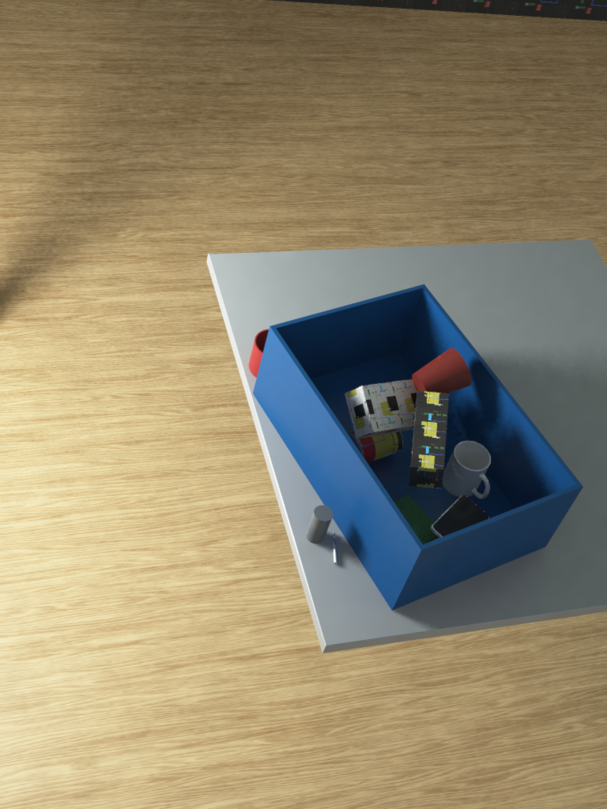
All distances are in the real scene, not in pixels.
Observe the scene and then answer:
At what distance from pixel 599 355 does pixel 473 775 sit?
1114 mm

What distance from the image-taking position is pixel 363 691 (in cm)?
320.1

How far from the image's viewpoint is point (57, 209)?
163.40 inches

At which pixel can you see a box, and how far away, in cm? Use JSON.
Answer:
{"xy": [429, 440], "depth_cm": 245.9}

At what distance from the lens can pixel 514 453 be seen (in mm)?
2593

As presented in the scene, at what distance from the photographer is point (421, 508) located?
2.60 metres

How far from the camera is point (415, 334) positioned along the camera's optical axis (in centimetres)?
280.1

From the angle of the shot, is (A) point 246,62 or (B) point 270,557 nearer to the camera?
(B) point 270,557

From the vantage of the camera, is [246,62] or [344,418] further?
[246,62]

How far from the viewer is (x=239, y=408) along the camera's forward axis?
3.74 meters

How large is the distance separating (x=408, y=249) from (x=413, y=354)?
418 millimetres

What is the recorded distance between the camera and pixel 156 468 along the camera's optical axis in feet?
11.60

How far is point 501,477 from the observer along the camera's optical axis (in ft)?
8.72

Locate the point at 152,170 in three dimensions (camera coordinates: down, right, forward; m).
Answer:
(-0.843, -0.545, 4.379)

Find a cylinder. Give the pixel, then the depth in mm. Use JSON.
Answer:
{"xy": [319, 524], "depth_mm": 2437}

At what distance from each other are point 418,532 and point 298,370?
0.42 m

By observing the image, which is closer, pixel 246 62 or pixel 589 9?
pixel 246 62

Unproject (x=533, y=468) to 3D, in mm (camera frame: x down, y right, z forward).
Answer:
(135, 481, 2549)

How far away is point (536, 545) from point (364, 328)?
23.97 inches
